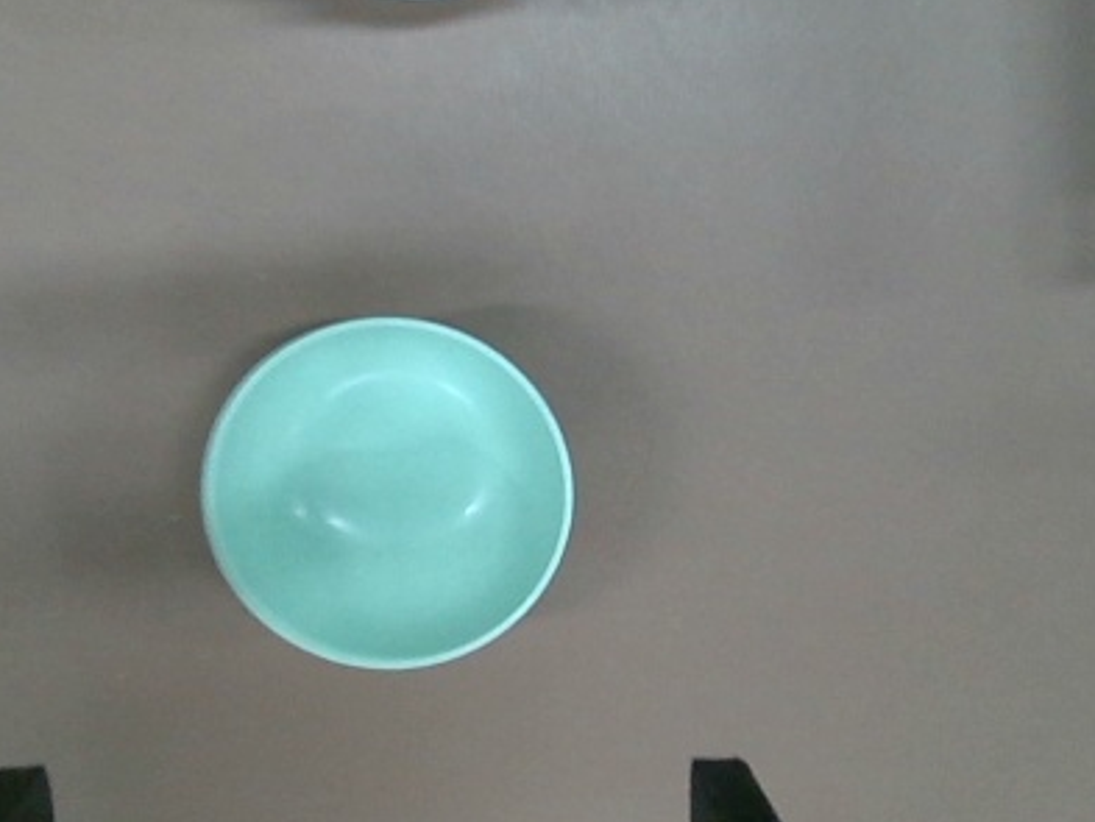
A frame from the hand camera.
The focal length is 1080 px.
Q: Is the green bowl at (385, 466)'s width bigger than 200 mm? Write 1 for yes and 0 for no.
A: 0
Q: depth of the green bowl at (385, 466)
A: 43.5 cm
